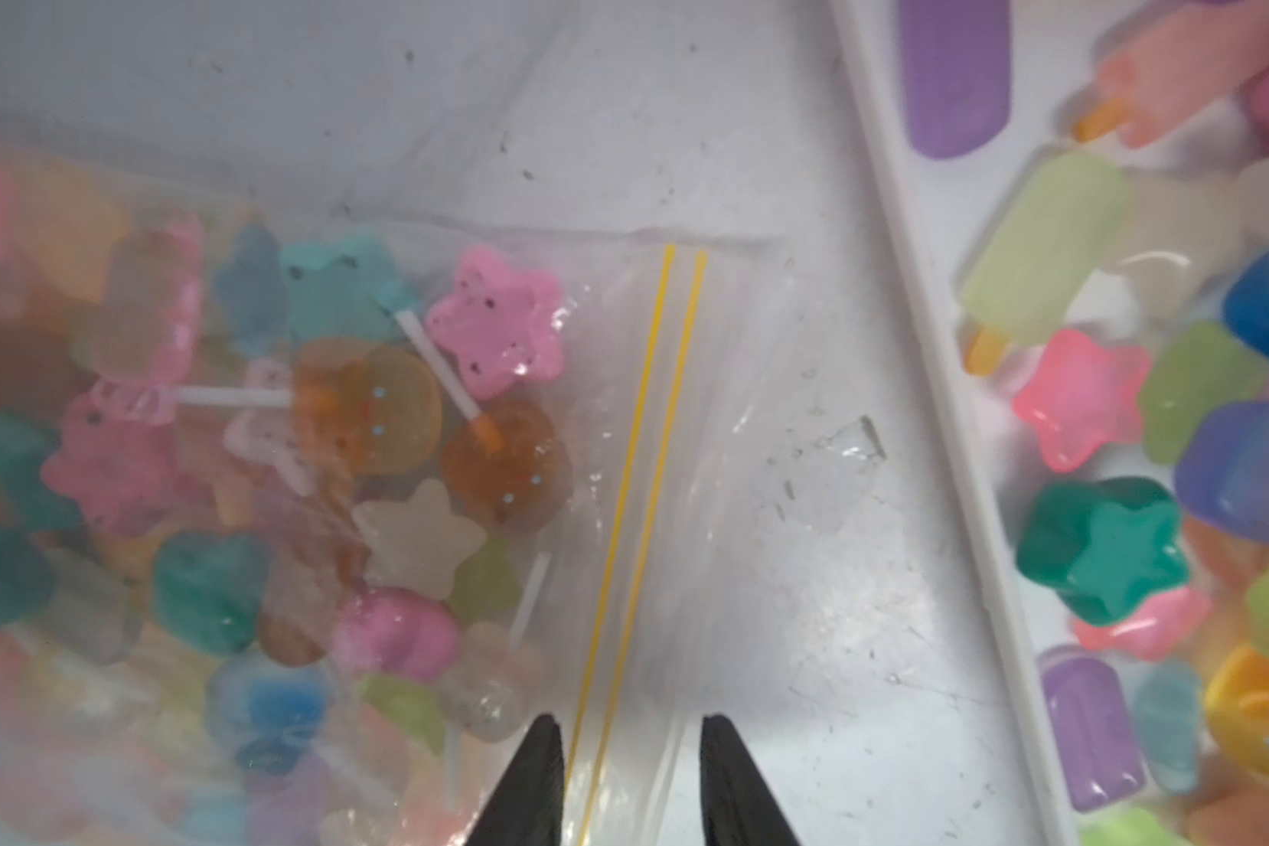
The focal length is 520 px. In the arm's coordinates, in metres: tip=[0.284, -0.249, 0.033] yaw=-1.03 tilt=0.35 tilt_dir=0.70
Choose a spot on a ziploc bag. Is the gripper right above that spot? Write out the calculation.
Ziploc bag: pixel (326, 480)
Where the gripper would land: (644, 698)
Gap right in the picture ≈ -0.053 m
Gap up in the picture ≈ 0.047 m
Picture right, in the arm's axes = (cos(yaw), sin(yaw)) = (cos(-1.03), sin(-1.03)) = (0.515, -0.857)
Picture up, in the arm's axes = (-sin(yaw), cos(yaw)) = (0.857, 0.515)
Move = gap right × picture right + gap up × picture up = -0.053 × (0.515, -0.857) + 0.047 × (0.857, 0.515) = (0.013, 0.070) m
Target = tip + move = (0.284, -0.249) + (0.013, 0.070) = (0.297, -0.179) m
Length of the move = √(0.013² + 0.070²) = 0.071 m
Lined up (within 0.02 m)? 0.071 ≥ 0.02, so no
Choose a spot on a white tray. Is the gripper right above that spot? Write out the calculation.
White tray: pixel (944, 199)
Where the gripper would land: (644, 698)
Gap right in the picture ≈ 0.050 m
Gap up in the picture ≈ 0.090 m
Picture right, in the arm's axes = (cos(yaw), sin(yaw)) = (cos(-1.03), sin(-1.03)) = (0.515, -0.857)
Picture up, in the arm's axes = (-sin(yaw), cos(yaw)) = (0.857, 0.515)
Move = gap right × picture right + gap up × picture up = 0.050 × (0.515, -0.857) + 0.090 × (0.857, 0.515) = (0.103, 0.004) m
Target = tip + move = (0.284, -0.249) + (0.103, 0.004) = (0.387, -0.245) m
Length of the move = √(0.103² + 0.004²) = 0.103 m
Lined up (within 0.02 m)? 0.103 ≥ 0.02, so no
